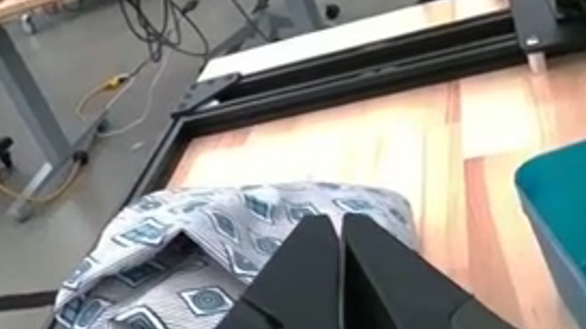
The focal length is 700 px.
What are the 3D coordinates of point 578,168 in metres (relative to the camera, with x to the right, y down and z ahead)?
(0.136, 0.002, 0.337)

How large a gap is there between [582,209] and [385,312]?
11.85 inches

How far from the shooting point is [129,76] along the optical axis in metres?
3.362

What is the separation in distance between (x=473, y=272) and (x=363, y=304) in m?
0.320

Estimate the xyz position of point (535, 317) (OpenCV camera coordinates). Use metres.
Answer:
(0.118, 0.074, 0.348)

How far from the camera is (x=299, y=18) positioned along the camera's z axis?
7.187 ft

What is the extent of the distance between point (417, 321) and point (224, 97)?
0.609 m

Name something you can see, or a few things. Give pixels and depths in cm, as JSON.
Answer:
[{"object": "patterned cloth", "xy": [194, 254], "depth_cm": 29.4}]

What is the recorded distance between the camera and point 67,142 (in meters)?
2.791

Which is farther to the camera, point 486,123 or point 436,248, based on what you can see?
point 486,123

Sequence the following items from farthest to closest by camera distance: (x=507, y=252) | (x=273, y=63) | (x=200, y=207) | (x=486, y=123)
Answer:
1. (x=273, y=63)
2. (x=486, y=123)
3. (x=507, y=252)
4. (x=200, y=207)

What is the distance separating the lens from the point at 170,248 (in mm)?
297

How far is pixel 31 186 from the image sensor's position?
2675 millimetres

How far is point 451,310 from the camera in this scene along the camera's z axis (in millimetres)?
74

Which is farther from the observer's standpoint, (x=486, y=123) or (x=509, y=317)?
(x=486, y=123)

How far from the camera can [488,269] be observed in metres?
0.385

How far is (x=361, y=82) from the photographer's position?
588 millimetres

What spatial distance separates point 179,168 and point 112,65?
3.219m
